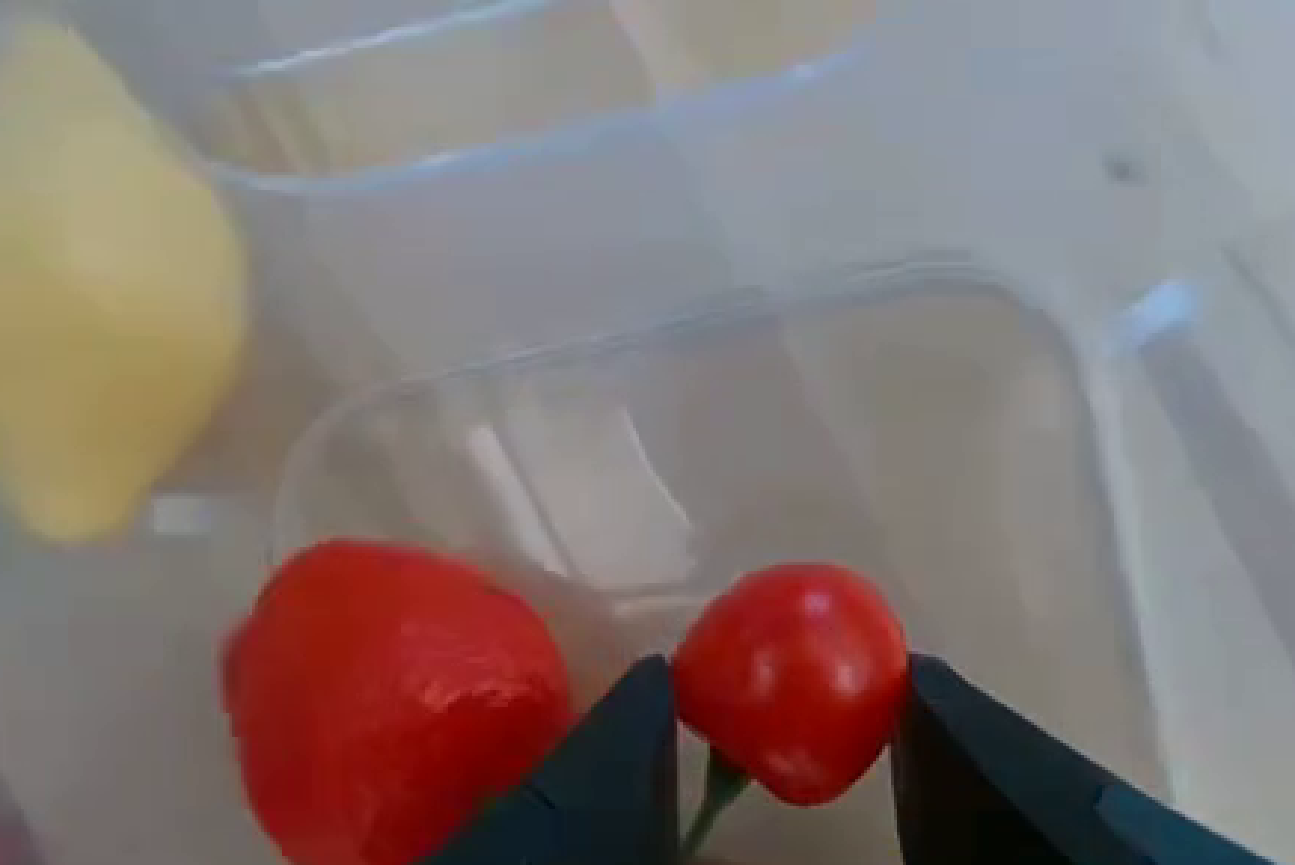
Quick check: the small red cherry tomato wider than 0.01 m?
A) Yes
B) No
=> A
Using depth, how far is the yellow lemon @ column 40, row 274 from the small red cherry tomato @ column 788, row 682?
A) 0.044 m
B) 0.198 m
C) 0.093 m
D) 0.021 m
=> C
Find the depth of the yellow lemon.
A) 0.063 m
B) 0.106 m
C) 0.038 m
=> B
